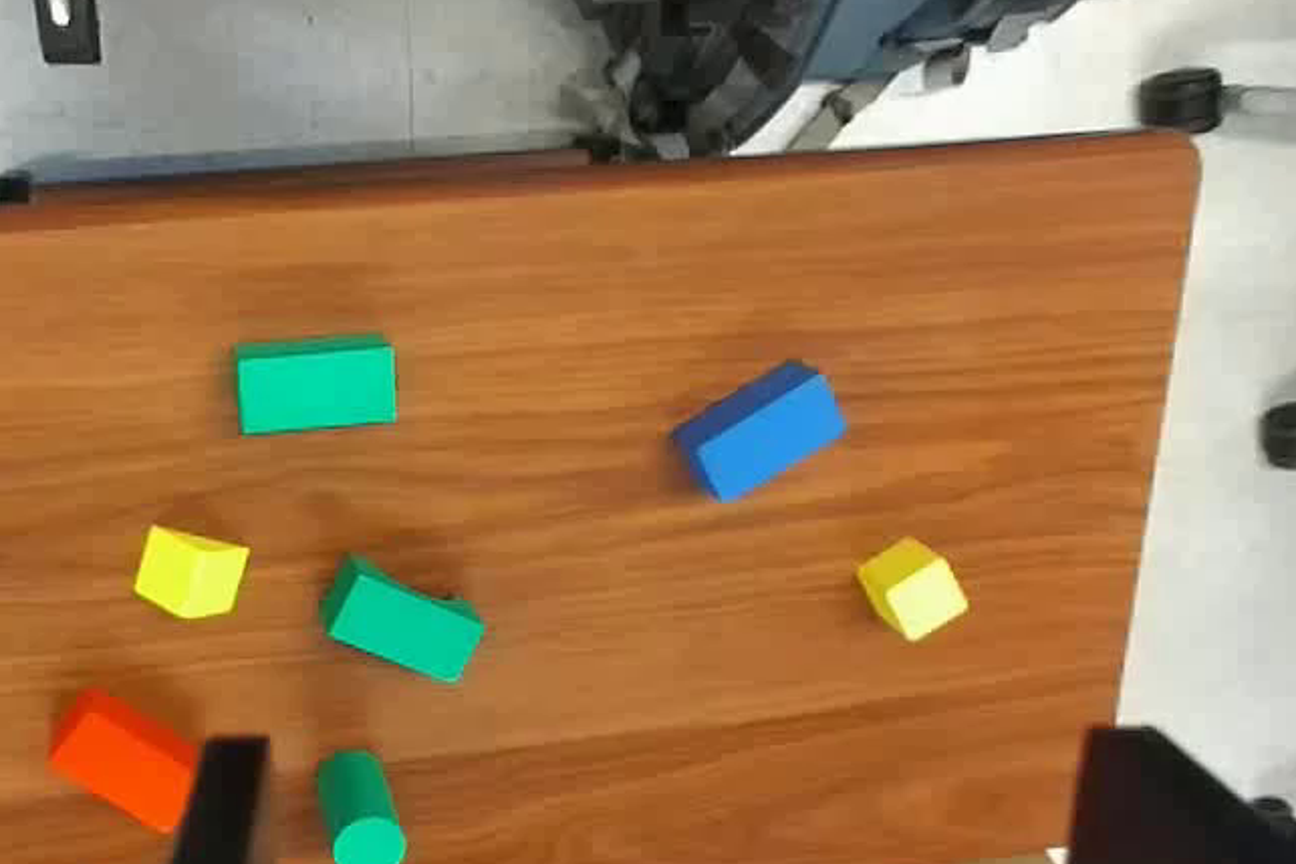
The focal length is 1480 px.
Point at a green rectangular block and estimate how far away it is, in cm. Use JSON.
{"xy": [311, 381], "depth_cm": 56.7}
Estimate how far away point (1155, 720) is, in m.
1.813
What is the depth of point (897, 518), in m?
0.665
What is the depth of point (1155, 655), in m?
1.777
